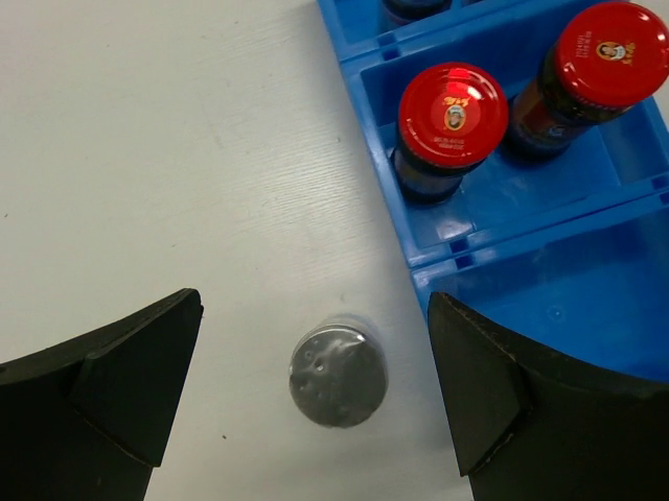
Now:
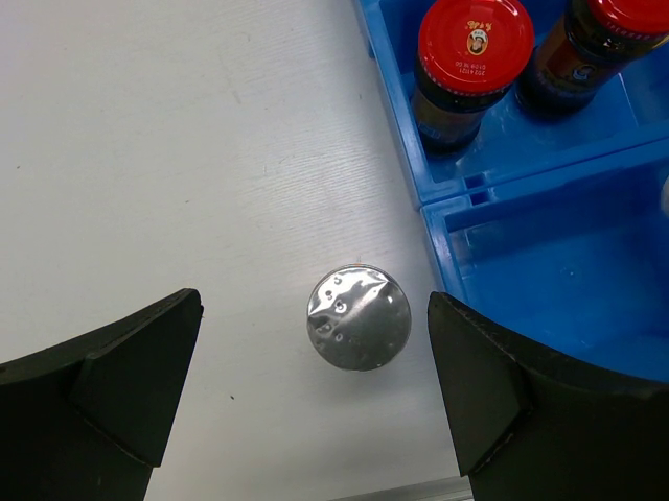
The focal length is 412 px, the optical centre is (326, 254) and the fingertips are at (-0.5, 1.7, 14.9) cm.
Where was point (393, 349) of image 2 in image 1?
[371, 405]
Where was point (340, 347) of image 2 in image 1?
[320, 405]
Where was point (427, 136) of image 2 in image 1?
[410, 189]
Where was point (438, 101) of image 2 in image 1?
[420, 168]
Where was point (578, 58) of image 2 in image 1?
[552, 119]
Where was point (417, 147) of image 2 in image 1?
[400, 208]
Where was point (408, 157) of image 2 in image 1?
[391, 215]
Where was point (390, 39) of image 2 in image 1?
[371, 106]
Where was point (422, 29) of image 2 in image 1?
[402, 106]
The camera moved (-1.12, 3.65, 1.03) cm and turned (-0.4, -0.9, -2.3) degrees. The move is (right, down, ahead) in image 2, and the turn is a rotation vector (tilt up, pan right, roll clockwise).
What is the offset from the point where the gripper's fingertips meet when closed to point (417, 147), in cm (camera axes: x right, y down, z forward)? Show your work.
Same point in image 1: (400, 208)
Lens distortion: small
With the camera's turn undone = (400, 208) rotated by (0.4, 0.9, 2.3) degrees = (409, 208)
Shift in y = 208 − 147 = 61 px
Pixels from centre = 208 − 254 = -46 px
Depth = (focal length × move down − pixels from centre × move ahead) ÷ shift = (412 × 3.65 − (-46) × 1.03) ÷ 61 = (1503.8 − (-47.38)) ÷ 61 = 1551.18 ÷ 61 = 25.4 cm
Right of the camera = (x − centre x) × depth ÷ focal length = (417 − 326) × 25.4 ÷ 412 = 5.6 cm
Down from the camera = (y − centre y) × depth ÷ focal length = (147 − 254) × 25.4 ÷ 412 = -6.6 cm
From the fingertips = (right, down, depth) − fingertips = (5.6, -6.6, 25.4) − (-0.5, 1.7, 14.9) = (6.1, -8.3, 10.5) cm
Between the fingers? no
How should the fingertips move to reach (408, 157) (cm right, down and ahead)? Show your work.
Same point in image 1: (391, 215)
Lens distortion: small
With the camera's turn undone = (391, 215) rotated by (0.4, 0.9, 2.3) degrees = (399, 215)
Shift in y = 215 − 157 = 58 px
Pixels from centre = 215 − 254 = -39 px
Depth = (focal length × move down − pixels from centre × move ahead) ÷ shift = (412 × 3.65 − (-39) × 1.03) ÷ 58 = (1503.8 − (-40.17)) ÷ 58 = 1543.97 ÷ 58 = 26.6 cm
Right of the camera = (x − centre x) × depth ÷ focal length = (408 − 326) × 26.6 ÷ 412 = 5.3 cm
Down from the camera = (y − centre y) × depth ÷ focal length = (157 − 254) × 26.6 ÷ 412 = -6.3 cm
From the fingertips = (right, down, depth) − fingertips = (5.3, -6.3, 26.6) − (-0.5, 1.7, 14.9) = (5.8, -8.0, 11.7) cm
Between the fingers? no
